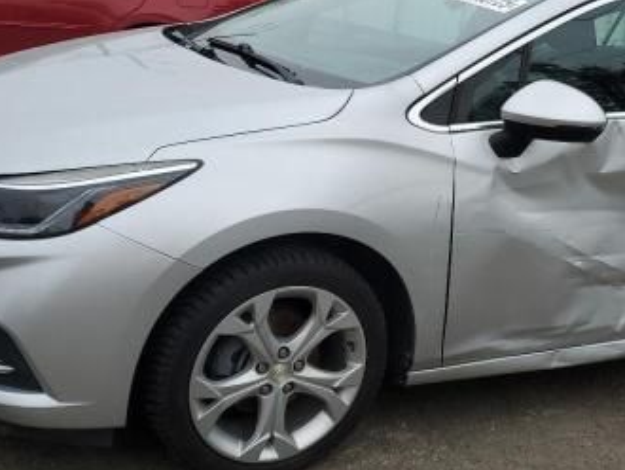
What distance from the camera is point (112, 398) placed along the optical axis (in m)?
2.65

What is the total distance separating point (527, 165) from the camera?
300 centimetres

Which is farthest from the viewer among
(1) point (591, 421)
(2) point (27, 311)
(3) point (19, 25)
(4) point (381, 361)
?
(3) point (19, 25)

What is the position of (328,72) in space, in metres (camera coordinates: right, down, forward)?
(0.05, -0.50, 3.15)

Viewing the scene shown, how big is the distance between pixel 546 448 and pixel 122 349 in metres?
1.46

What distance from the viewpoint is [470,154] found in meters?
2.95

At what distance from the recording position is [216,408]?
2.76 m

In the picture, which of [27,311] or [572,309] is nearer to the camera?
[27,311]

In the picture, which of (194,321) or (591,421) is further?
(591,421)

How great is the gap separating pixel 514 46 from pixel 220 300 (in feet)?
3.96

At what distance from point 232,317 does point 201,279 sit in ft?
0.42

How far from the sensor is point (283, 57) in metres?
3.34

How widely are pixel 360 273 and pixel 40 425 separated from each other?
94 centimetres

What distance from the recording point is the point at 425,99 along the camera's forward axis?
2.94 meters

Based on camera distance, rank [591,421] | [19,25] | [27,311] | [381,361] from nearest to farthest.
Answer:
[27,311] < [381,361] < [591,421] < [19,25]

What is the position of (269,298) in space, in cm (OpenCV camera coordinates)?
(-11, 17, 273)

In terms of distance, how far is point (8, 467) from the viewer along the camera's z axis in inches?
116

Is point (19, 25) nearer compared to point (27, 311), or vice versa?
point (27, 311)

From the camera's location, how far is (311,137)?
277 centimetres

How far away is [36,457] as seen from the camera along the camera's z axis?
300 cm

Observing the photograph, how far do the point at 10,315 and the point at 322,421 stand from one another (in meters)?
0.94

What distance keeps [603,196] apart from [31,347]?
5.72 ft

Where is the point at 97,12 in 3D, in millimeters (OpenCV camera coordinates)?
(-1462, -1525, 7122)
